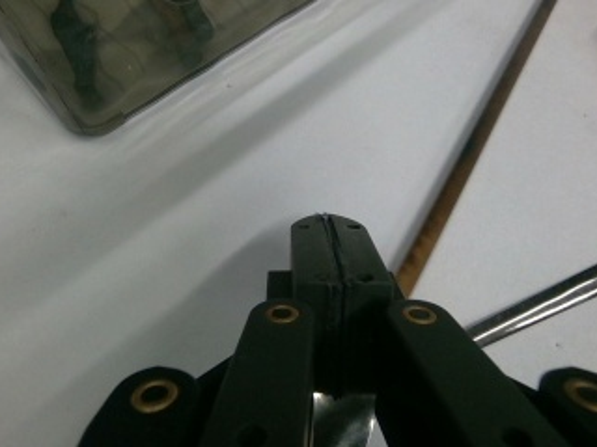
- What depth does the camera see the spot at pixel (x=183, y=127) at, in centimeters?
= 12.3
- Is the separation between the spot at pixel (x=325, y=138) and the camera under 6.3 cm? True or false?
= False
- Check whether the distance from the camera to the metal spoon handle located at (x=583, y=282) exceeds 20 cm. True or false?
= False
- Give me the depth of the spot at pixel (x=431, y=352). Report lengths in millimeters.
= 61
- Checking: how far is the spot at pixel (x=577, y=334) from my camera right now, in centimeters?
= 11.7
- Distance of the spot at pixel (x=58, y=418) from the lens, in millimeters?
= 93
